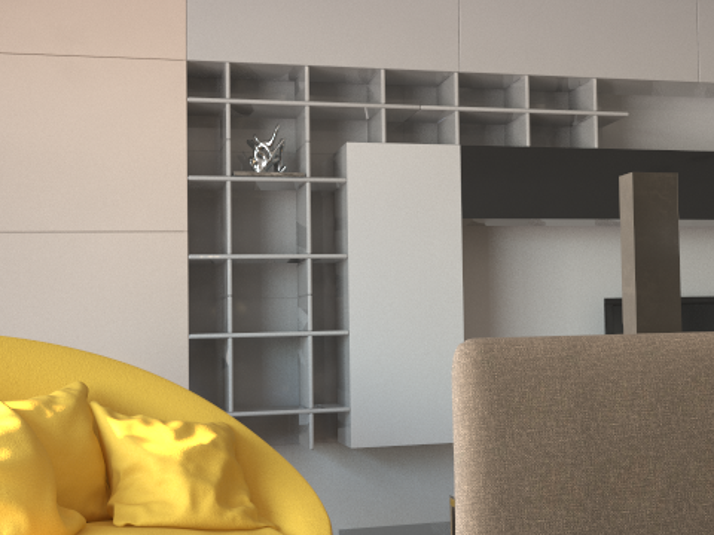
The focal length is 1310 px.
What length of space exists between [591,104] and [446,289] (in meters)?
1.08

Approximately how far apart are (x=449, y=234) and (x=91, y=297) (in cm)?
146

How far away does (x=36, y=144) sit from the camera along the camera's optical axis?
540 centimetres

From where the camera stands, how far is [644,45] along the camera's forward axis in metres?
5.84

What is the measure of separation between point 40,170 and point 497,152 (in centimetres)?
185

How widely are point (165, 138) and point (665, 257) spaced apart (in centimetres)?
334

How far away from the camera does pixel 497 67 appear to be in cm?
572

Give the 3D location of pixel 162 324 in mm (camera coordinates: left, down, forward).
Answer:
(756, 227, 5435)

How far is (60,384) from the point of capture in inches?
165

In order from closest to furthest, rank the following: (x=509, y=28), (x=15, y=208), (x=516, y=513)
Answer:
(x=516, y=513) < (x=15, y=208) < (x=509, y=28)

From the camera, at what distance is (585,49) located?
579 cm

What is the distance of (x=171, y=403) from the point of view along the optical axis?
4.31 metres

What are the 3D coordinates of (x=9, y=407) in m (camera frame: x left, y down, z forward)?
(0.91, 0.37, 3.72)

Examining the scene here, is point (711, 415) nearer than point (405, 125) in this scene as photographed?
Yes

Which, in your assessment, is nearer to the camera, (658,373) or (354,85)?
(658,373)

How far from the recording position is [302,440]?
18.8ft

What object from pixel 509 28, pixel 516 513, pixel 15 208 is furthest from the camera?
pixel 509 28

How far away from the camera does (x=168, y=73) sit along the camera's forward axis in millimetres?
5493

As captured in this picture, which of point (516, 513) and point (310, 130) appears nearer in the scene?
point (516, 513)

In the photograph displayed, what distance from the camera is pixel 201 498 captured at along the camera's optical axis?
3.80 metres

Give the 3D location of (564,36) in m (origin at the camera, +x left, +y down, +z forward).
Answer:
(-0.92, -1.04, 5.78)

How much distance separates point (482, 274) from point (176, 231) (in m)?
1.43

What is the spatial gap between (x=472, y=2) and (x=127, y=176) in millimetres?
1631
